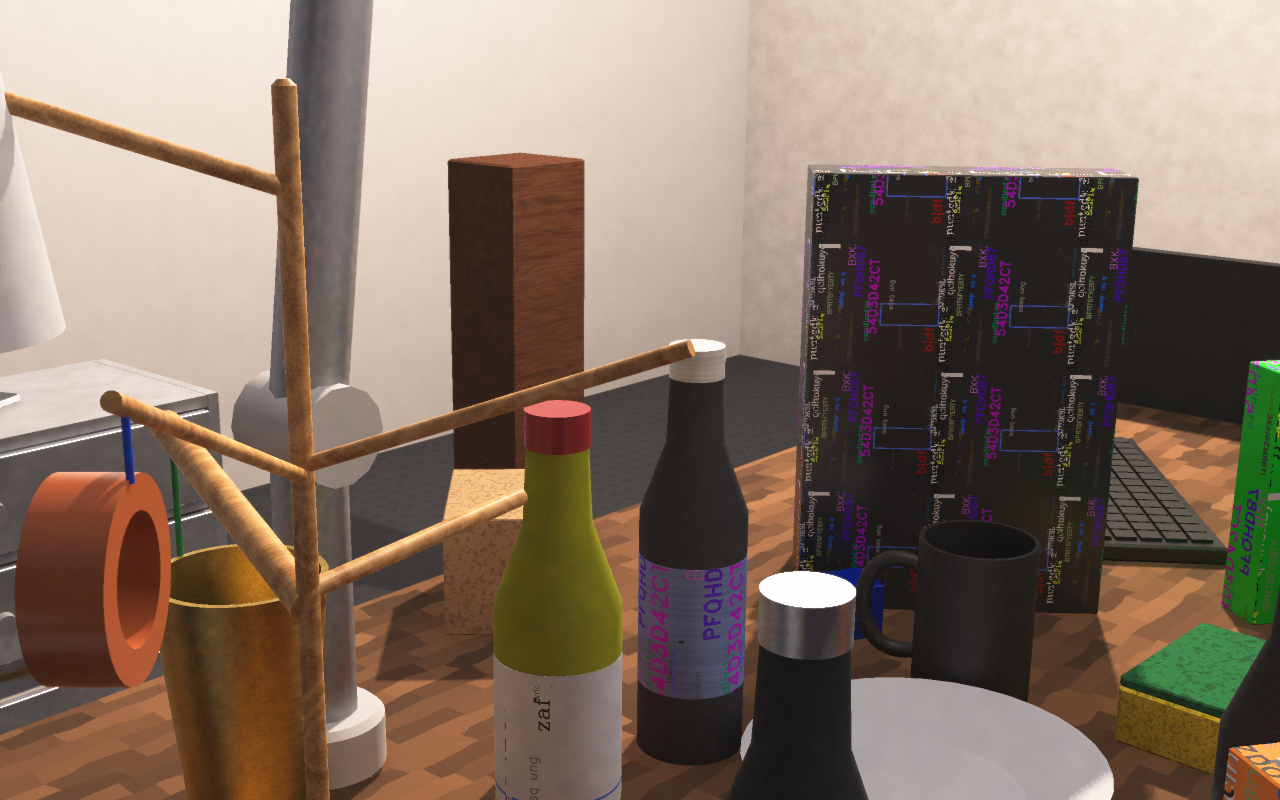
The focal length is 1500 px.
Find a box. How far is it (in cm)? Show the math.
Position in the image: (961, 364)
Opposite edges: (799, 380), (1118, 392)
Size in pixels = sqrt((1118 - 799)**2 + (392 - 380)**2) = 319 px
Physical size ~ 21.3 cm
Distance = focal length * physical size / size in pixels = 1500 * 21.3 / 319 = 100.2 cm
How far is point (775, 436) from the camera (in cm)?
411.4
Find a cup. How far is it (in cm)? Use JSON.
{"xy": [233, 679], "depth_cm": 59.5}
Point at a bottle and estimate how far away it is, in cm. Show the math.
Position in the image: (557, 628)
Opposite edges: (494, 600), (621, 600)
Size in pixels = 621 - 494 = 127 px
Physical size ~ 5.8 cm
Distance = focal length * physical size / size in pixels = 1500 * 5.8 / 127 = 68.5 cm
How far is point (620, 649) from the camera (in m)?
0.694
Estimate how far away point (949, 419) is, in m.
1.012
